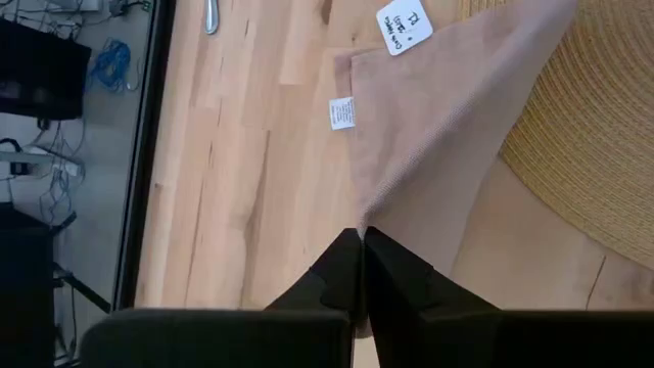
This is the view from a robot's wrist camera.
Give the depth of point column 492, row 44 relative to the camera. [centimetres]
Around 23.4 cm

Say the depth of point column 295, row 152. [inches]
Around 12.5 in

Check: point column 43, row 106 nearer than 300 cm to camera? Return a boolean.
True

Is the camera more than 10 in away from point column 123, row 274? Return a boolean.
True

